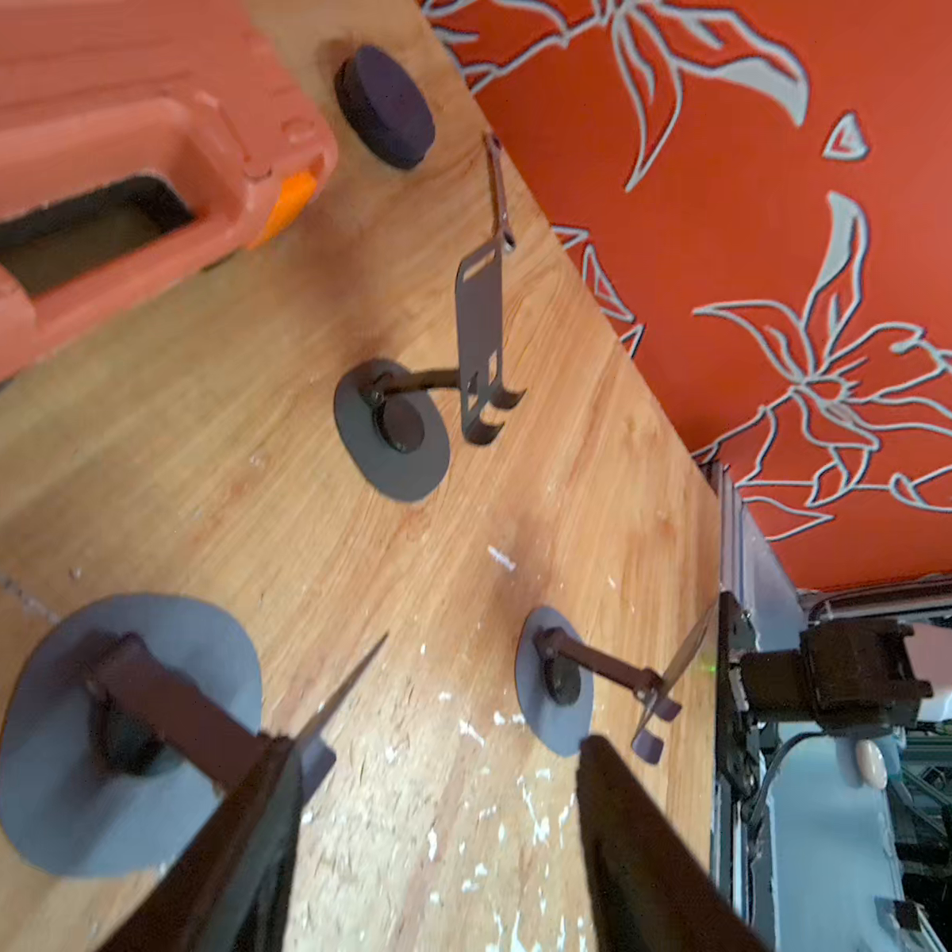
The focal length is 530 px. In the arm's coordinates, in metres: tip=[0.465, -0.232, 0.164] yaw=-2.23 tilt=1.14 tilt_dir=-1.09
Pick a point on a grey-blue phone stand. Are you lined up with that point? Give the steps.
Grey-blue phone stand: pixel (127, 724)
Spot straight below the gripper: (168, 771)
Error right in the image ~ -0.017 m
Error up in the image ~ 0.012 m
Image right, in the arm's axes = (cos(yaw), sin(yaw)) = (cos(-2.23), sin(-2.23)) = (-0.612, -0.790)
Image up, in the arm's axes = (-sin(yaw), cos(yaw)) = (0.790, -0.612)
Move = error right * image right + error up * image up = -0.017 * (-0.612, -0.790) + 0.012 * (0.790, -0.612) = (0.020, 0.006) m
Goal = tip + move = (0.465, -0.232) + (0.020, 0.006) = (0.485, -0.226) m
Length of the move = sqrt(0.020**2 + 0.006**2) = 0.021 m
Lined up (within 0.02 m)? 0.021 >= 0.02, so no
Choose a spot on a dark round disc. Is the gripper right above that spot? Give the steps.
Dark round disc: pixel (382, 108)
Spot straight below the gripper: (168, 771)
Error right in the image ~ 0.048 m
Error up in the image ~ 0.392 m
Image right, in the arm's axes = (cos(yaw), sin(yaw)) = (cos(-2.23), sin(-2.23)) = (-0.612, -0.790)
Image up, in the arm's axes = (-sin(yaw), cos(yaw)) = (0.790, -0.612)
Move = error right * image right + error up * image up = 0.048 * (-0.612, -0.790) + 0.392 * (0.790, -0.612) = (0.280, -0.278) m
Goal = tip + move = (0.465, -0.232) + (0.280, -0.278) = (0.745, -0.510) m
Length of the move = sqrt(0.280**2 + (-0.278)**2) = 0.395 m
Lined up (within 0.02 m)? 0.395 >= 0.02, so no
